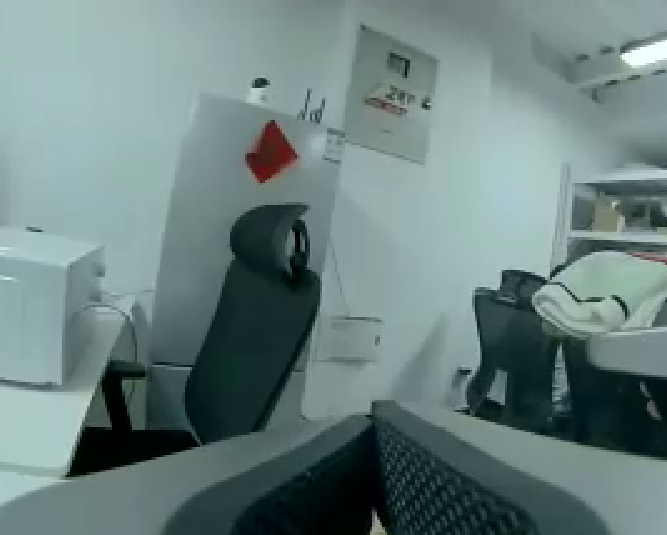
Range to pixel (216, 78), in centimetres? The camera is 154.4 cm from pixel (216, 78).
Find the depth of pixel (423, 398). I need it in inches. Depth: 78.4 in.
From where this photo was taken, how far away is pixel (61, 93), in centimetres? Roughly 130.4 cm from the viewpoint.
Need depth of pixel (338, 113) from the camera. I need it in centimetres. Around 157.7 cm.
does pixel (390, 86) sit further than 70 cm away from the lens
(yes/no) Yes.
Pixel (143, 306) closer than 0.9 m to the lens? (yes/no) No.
